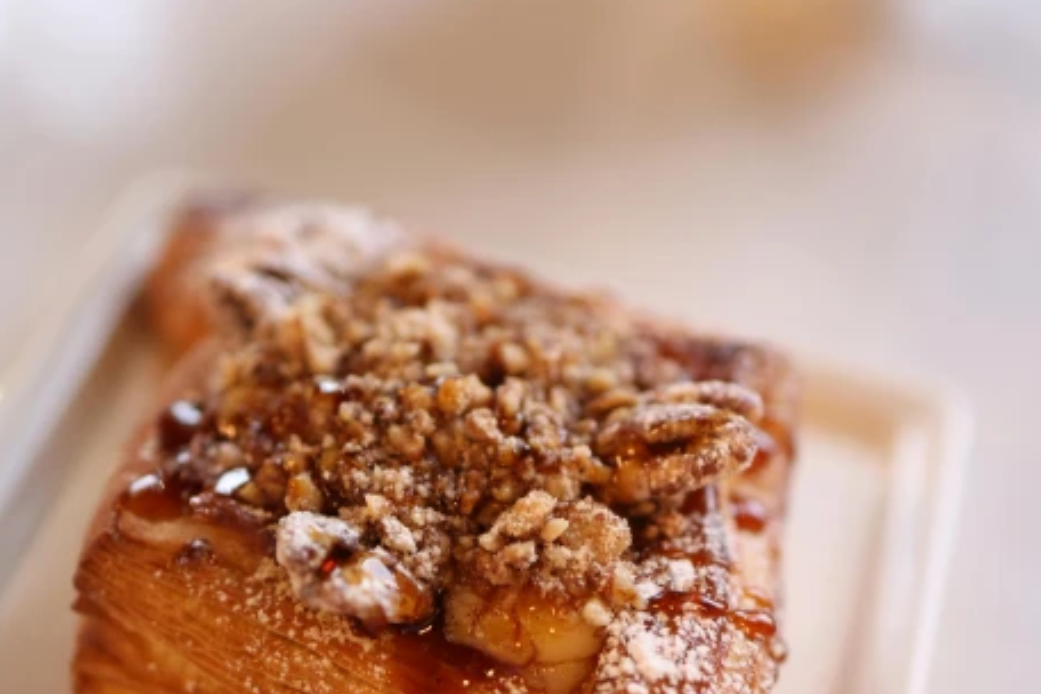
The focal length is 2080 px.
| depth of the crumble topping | 24 centimeters |
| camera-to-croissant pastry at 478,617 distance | 23 centimeters |
